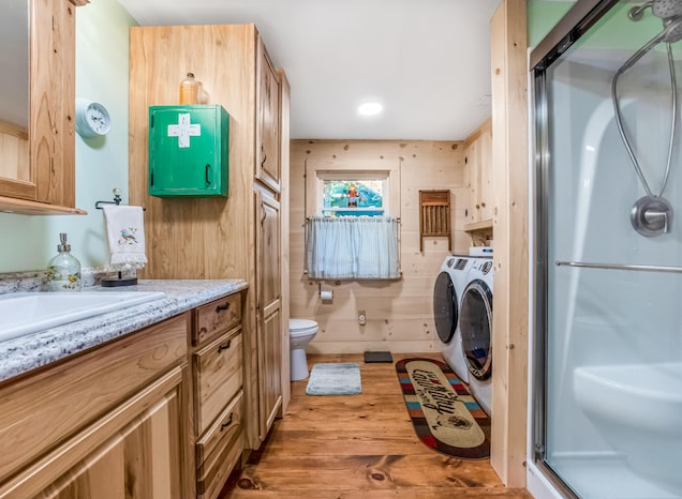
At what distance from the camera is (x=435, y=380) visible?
2.47m

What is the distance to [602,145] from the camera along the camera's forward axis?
53.9 inches

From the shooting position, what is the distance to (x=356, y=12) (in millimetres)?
1534

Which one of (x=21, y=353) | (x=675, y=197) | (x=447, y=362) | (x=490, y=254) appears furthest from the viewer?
(x=447, y=362)

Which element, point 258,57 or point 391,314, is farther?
point 391,314

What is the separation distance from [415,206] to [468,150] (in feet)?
2.44

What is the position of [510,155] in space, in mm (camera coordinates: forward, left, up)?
(1416, -777, 429)

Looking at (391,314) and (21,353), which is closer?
(21,353)

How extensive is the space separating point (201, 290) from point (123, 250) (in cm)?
48

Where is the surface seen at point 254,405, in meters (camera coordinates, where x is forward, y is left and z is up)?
(1.50, 0.42, -0.76)

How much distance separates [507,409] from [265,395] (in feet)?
3.84

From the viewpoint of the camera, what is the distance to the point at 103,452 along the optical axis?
0.68 m

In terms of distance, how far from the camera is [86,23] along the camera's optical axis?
4.36ft

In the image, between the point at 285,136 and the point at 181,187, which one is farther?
the point at 285,136

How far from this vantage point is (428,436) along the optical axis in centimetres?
174

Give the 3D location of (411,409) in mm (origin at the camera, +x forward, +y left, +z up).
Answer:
(2026, -459, -1050)

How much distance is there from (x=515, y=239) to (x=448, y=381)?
4.93 ft

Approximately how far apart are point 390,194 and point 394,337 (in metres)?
1.48

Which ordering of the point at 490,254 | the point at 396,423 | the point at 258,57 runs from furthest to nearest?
the point at 490,254 → the point at 396,423 → the point at 258,57

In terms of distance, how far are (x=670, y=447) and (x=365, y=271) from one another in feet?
7.29

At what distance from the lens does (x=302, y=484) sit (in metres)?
1.40

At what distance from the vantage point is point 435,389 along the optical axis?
7.61 ft

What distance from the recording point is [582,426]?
52.5 inches
